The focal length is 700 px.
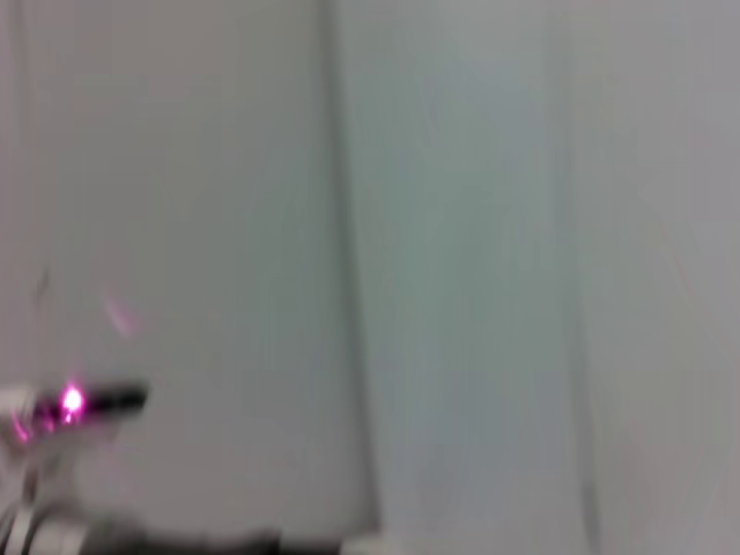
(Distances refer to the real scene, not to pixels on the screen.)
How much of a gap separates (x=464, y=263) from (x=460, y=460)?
203mm

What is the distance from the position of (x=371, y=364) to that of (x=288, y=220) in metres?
0.20

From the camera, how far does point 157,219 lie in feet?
2.59

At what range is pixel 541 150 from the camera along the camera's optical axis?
0.59 m

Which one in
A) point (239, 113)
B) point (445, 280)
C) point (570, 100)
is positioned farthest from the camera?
point (239, 113)

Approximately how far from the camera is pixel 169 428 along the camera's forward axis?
2.626 ft

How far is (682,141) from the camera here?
0.49 meters

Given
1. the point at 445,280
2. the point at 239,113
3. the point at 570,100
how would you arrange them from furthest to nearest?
the point at 239,113
the point at 445,280
the point at 570,100

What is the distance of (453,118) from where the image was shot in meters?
0.67

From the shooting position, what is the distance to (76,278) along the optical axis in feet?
2.47

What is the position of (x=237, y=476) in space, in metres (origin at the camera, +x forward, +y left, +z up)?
(0.837, 0.167, -0.235)

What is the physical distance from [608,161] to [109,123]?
52.4 cm

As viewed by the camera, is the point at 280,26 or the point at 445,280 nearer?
the point at 445,280

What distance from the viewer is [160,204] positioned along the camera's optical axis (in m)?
0.79

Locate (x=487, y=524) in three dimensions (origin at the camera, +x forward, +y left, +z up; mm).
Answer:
(690, -107, -240)

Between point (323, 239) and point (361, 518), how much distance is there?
0.36 metres

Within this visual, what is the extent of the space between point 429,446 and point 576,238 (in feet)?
0.98

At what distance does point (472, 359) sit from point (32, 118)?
0.51 m

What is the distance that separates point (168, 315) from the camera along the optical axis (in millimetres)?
797

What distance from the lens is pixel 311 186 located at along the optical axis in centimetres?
86.9

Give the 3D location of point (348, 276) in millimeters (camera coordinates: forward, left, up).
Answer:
(840, 35, 3)

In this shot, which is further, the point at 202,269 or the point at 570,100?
the point at 202,269

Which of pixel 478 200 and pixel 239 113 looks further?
pixel 239 113
